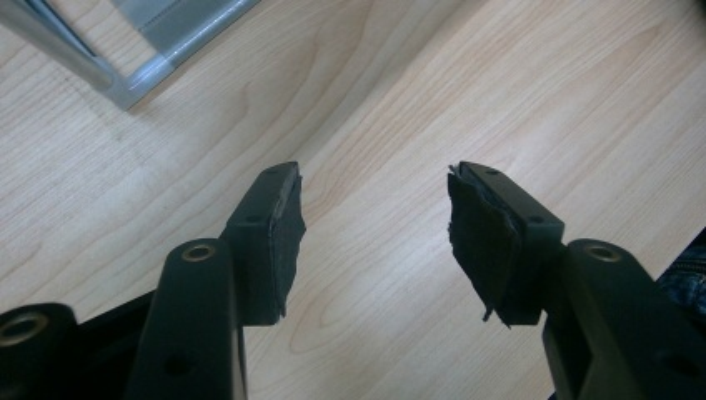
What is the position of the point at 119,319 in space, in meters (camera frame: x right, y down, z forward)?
(-0.045, 0.023, 0.069)

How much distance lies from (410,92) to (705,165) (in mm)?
211

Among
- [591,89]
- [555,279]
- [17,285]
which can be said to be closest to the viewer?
[555,279]

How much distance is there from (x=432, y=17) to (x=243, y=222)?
199mm

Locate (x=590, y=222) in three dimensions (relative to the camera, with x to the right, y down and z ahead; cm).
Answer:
(15.2, 1.4, 23.0)

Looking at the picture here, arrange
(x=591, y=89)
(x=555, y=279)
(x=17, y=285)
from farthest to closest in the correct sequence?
(x=591, y=89), (x=17, y=285), (x=555, y=279)

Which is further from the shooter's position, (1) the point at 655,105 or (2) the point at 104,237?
(1) the point at 655,105

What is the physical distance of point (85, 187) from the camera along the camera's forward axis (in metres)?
0.191

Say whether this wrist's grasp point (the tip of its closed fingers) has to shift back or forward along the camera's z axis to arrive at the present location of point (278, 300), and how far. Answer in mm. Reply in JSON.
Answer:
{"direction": "back", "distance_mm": 22}

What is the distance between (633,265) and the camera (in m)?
0.069

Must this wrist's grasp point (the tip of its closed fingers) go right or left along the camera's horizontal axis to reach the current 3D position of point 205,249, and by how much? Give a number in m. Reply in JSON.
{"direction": "left", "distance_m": 0.036}

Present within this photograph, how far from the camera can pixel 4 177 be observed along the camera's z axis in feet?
0.609

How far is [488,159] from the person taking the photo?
0.223 metres

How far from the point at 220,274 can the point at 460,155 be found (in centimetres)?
18.1

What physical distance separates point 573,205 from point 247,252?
0.728ft

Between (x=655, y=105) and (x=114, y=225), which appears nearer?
(x=114, y=225)

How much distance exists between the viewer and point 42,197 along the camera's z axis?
188mm

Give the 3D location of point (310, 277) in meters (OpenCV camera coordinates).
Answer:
(-0.024, 0.043, 0.204)

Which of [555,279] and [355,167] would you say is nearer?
[555,279]

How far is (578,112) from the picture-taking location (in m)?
0.233

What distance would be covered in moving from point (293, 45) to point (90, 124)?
0.389 ft

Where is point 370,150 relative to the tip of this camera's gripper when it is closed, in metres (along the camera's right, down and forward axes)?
(0.005, -0.024, 0.105)

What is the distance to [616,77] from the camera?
0.239 metres

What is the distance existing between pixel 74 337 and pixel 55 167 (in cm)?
17.3

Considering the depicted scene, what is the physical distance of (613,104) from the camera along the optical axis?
9.33 inches

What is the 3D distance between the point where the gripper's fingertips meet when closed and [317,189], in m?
0.103

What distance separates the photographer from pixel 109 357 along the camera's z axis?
0.064 meters
